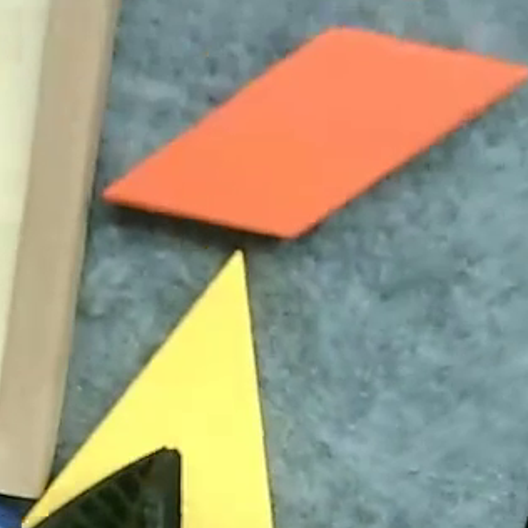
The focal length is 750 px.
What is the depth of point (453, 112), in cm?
12.6
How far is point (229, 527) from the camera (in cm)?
14.6
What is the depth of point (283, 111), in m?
0.127
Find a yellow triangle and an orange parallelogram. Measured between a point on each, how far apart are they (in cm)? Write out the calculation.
Yellow triangle: at (209, 463), depth ≈ 14.4 cm
Orange parallelogram: at (318, 129), depth ≈ 12.7 cm
Difference in the image plane ≈ 6.2 cm
Depth difference = 14.4 - 12.7 = 1.7 cm
Total distance = sqrt(difference in the image plane^2 + depth difference^2) = sqrt(6.2^2 + 1.7^2) = 6.4 cm
